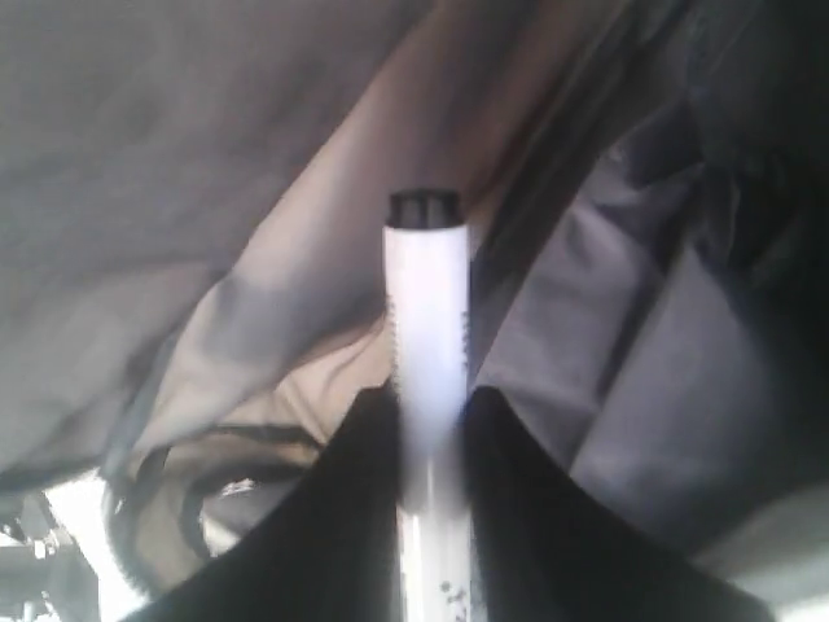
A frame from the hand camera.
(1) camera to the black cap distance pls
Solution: 0.102 m
